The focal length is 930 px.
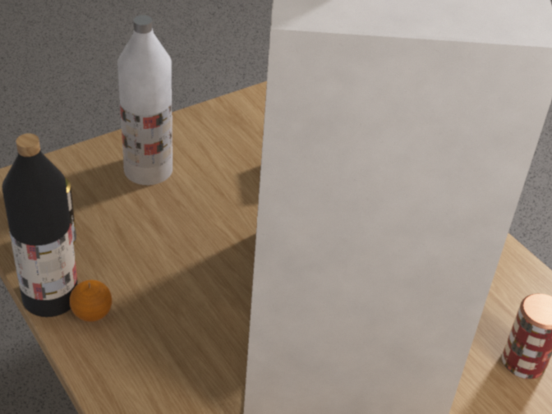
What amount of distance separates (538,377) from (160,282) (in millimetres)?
593

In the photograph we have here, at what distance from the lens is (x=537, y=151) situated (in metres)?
2.864

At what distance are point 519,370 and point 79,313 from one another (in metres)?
0.656

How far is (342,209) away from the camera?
3.304 feet

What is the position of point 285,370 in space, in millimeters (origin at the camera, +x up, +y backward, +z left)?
(-210, -1200, -12)

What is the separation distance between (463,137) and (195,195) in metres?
0.779

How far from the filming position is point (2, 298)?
2291 millimetres

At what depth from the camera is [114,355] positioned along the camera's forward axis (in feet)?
4.494

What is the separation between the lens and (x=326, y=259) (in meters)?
1.061

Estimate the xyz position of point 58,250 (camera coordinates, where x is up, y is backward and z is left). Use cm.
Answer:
(-6.2, -133.3, 31.3)

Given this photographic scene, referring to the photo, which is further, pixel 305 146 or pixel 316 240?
pixel 316 240

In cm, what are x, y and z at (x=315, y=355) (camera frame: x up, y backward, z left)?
(-18.7, -117.7, -4.9)

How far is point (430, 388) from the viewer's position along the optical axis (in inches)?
47.80

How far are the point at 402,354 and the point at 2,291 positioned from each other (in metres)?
1.418

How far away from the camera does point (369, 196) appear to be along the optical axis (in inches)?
39.13

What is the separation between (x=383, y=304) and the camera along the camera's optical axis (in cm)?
110.8

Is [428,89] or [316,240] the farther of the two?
[316,240]

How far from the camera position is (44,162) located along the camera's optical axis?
4.126ft

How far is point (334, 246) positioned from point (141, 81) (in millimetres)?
591

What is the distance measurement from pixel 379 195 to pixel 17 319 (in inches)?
58.30
